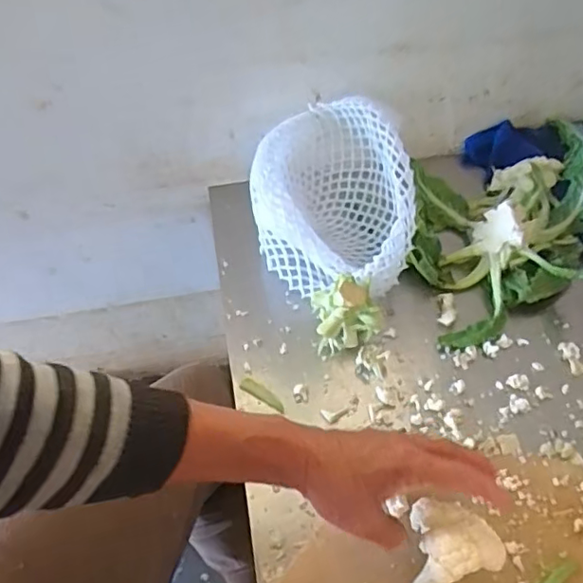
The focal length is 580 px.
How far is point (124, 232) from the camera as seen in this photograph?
31.66 inches

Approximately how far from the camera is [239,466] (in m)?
0.356

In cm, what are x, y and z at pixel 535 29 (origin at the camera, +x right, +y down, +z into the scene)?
(29.5, -31.7, 70.8)

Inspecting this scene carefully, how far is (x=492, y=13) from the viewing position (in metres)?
0.683

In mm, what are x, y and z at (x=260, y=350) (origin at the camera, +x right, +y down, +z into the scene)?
(-32, 61, 602)

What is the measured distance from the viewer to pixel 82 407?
1.009 ft

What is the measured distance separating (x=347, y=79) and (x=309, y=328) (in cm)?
30.7

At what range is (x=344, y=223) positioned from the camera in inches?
27.24

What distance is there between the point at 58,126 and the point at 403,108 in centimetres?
41.4

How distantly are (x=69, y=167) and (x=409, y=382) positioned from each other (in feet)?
1.511

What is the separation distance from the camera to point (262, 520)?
1.608 feet

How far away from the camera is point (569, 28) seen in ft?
2.350

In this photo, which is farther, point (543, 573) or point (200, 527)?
point (200, 527)

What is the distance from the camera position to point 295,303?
2.094 feet

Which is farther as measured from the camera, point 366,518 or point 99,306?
point 99,306

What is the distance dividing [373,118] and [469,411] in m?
0.330

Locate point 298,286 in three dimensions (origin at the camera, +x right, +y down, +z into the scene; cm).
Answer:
(0.7, -0.5, 64.8)

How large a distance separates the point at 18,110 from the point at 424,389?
0.494m

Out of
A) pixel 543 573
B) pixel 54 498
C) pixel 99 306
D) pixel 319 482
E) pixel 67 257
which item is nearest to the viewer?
pixel 54 498

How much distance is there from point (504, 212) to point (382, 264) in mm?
147

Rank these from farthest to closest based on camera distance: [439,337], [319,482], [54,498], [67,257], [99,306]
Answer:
[99,306] > [67,257] > [439,337] > [319,482] > [54,498]

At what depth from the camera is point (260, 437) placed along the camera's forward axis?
0.354m

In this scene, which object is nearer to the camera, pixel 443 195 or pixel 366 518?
pixel 366 518
